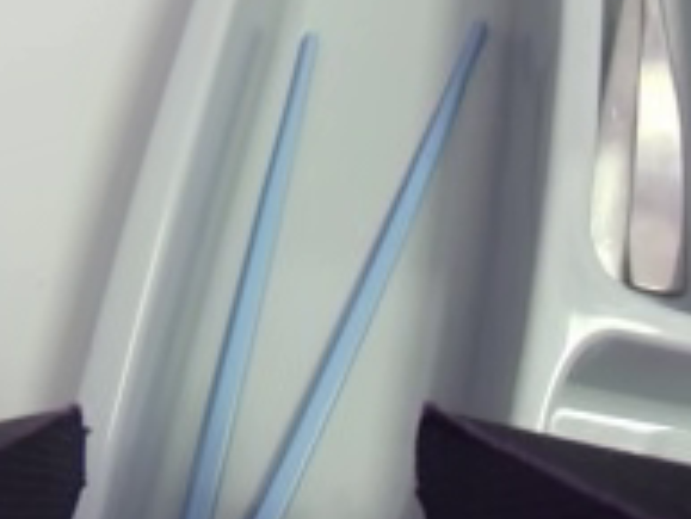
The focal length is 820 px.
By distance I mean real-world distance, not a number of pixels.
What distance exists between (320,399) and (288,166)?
6.2 cm

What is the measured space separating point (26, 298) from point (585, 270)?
13.6 cm

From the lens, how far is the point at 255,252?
20.5cm

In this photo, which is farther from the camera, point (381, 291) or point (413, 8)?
point (413, 8)

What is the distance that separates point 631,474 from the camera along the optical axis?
7.8 cm

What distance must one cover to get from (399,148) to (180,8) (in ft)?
0.258

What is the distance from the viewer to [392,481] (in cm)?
19.0

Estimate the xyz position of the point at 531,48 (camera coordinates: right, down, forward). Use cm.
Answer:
(4.9, -5.4, 20.2)

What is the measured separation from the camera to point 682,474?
77mm

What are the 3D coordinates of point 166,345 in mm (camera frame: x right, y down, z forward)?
(-37, 18, 168)

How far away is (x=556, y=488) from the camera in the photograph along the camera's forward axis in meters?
0.080

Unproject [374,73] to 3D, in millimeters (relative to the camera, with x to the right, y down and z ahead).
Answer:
(9, -53, 228)

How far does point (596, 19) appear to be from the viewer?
179mm

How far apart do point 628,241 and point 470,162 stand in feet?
0.160

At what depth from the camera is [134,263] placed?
15.7cm

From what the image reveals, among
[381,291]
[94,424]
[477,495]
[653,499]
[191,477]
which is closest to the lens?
[653,499]

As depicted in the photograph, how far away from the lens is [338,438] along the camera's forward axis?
0.192 m

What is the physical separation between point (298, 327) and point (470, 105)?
80mm

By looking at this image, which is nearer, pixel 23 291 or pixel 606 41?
pixel 23 291

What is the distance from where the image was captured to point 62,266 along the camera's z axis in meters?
0.202

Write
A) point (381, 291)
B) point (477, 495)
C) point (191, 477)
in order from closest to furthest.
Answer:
point (477, 495)
point (191, 477)
point (381, 291)

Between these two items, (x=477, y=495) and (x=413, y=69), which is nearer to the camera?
(x=477, y=495)

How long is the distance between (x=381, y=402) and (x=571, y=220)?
65mm
